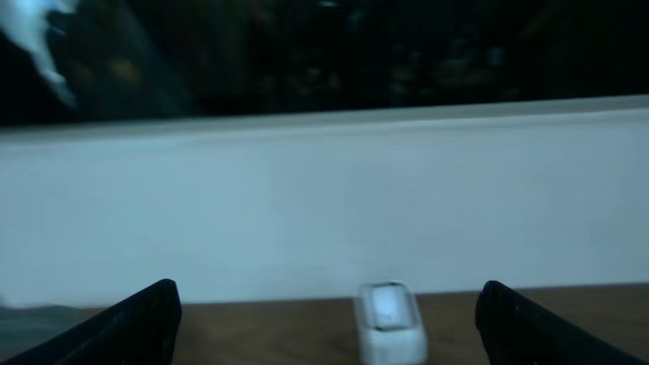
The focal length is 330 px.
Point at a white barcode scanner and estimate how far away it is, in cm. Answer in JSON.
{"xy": [392, 341], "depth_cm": 52.1}
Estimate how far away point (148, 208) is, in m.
0.59
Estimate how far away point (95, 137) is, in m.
0.53
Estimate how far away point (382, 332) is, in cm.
53.1
